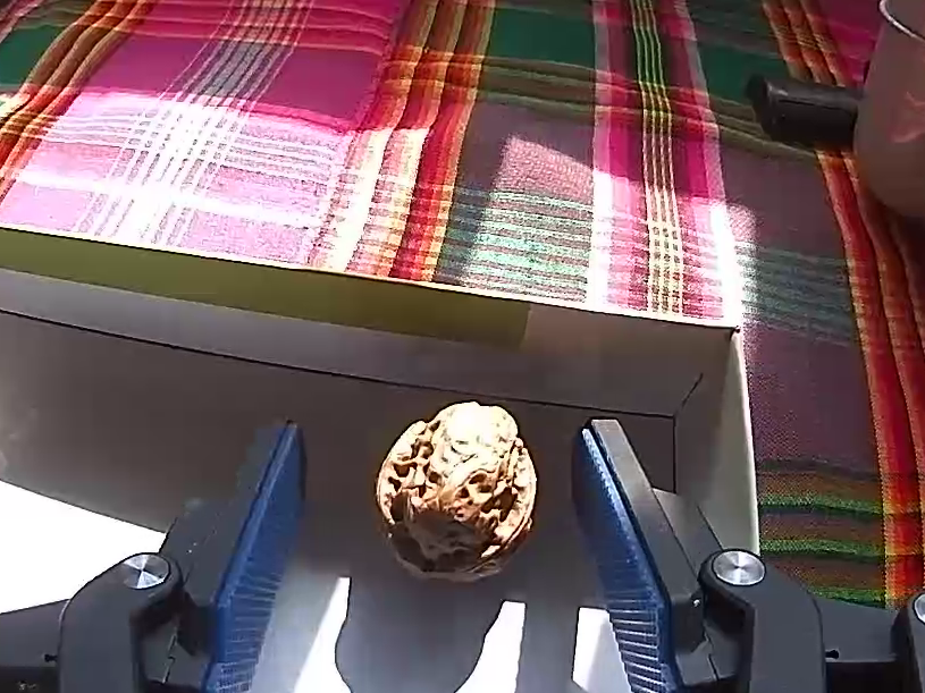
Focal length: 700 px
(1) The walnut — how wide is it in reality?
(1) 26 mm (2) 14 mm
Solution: 1
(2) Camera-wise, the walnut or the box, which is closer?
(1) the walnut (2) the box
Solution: 1
